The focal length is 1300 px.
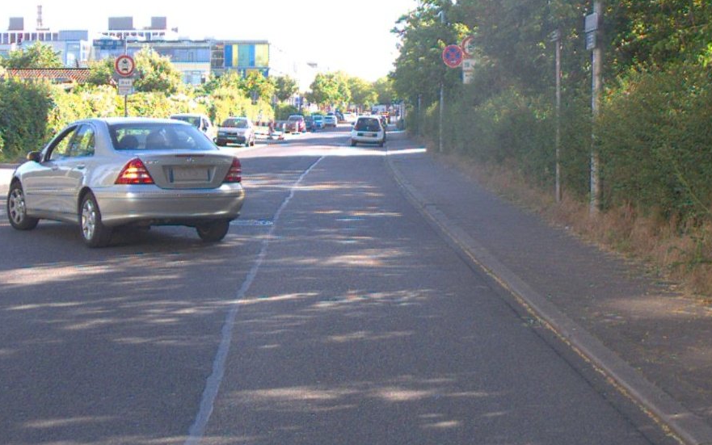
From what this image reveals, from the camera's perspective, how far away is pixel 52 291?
35.2 feet

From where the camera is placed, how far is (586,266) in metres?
12.4

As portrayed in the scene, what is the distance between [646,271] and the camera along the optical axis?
11787 millimetres

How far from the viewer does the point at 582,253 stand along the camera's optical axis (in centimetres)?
1329

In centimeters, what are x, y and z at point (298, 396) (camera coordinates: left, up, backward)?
(31, -89, -705)

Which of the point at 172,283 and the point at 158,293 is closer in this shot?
the point at 158,293

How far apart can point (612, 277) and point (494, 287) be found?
1103 mm

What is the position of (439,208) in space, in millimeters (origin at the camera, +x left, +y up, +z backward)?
(-1255, 203, -19666)

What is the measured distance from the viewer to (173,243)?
14.3 m

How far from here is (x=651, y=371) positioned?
7594 millimetres

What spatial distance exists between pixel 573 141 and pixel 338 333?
34.4 ft

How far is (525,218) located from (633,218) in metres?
2.51

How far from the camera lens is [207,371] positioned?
762cm

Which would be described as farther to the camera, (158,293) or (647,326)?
(158,293)

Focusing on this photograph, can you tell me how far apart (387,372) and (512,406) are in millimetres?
1011

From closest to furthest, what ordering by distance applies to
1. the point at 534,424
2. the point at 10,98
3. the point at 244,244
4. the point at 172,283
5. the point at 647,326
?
1. the point at 534,424
2. the point at 647,326
3. the point at 172,283
4. the point at 244,244
5. the point at 10,98

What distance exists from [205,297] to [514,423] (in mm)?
4434

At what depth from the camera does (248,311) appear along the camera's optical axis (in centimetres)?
966

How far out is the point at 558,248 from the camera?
13895mm

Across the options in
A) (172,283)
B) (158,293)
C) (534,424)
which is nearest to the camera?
(534,424)

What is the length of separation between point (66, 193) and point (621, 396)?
9.90 metres

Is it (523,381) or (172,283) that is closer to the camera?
(523,381)

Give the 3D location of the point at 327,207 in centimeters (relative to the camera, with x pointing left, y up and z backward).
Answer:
(44, 23, -1984)
